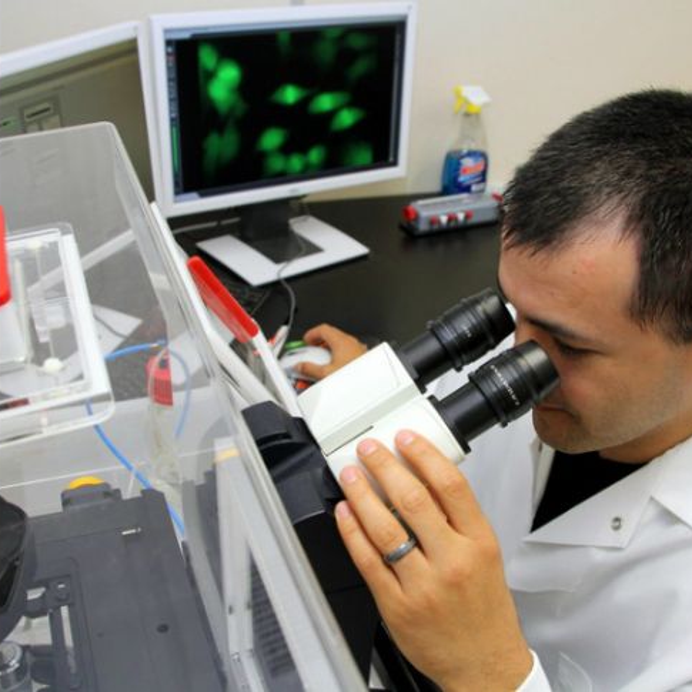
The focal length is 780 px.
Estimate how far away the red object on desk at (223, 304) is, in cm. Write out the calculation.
Edges: (187, 261), (253, 339)
True span: about 10.1 cm
Apparent span = sqrt((253 - 187)^2 + (339 - 261)^2) = 102 px
Depth = focal length * true span / apparent span = 780 * 10.1 / 102 = 77.2 cm
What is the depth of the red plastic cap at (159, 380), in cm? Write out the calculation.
Edges: (159, 354), (161, 406)
True span: about 5.0 cm
Apparent span = sqrt((161 - 159)^2 + (406 - 354)^2) = 52 px
Depth = focal length * true span / apparent span = 780 * 5.0 / 52 = 75.0 cm
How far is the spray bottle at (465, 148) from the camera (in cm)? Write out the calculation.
Edges: (471, 84), (462, 193)
True span: about 29.0 cm
Apparent span = sqrt((471 - 462)^2 + (193 - 84)^2) = 109 px
Depth = focal length * true span / apparent span = 780 * 29.0 / 109 = 207.5 cm
